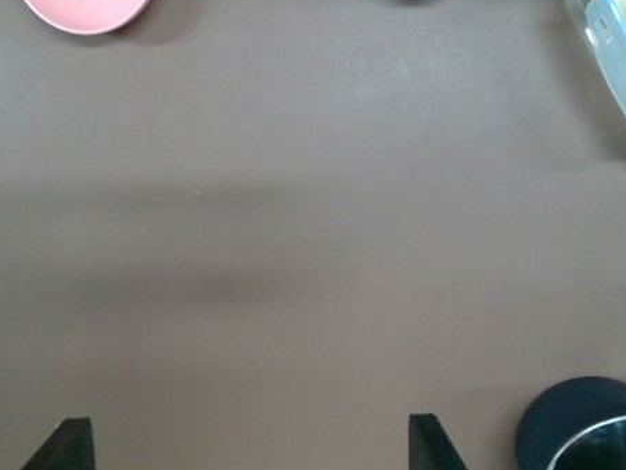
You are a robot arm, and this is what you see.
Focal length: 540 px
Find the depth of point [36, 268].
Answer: roughly 571 mm
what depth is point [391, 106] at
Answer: roughly 530 mm
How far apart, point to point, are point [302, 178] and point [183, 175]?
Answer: roughly 123 mm
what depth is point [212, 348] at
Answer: roughly 588 mm
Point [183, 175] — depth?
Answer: roughly 547 mm
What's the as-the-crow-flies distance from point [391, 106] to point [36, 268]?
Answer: roughly 415 mm
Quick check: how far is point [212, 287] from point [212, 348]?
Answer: roughly 70 mm
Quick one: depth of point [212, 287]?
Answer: roughly 573 mm
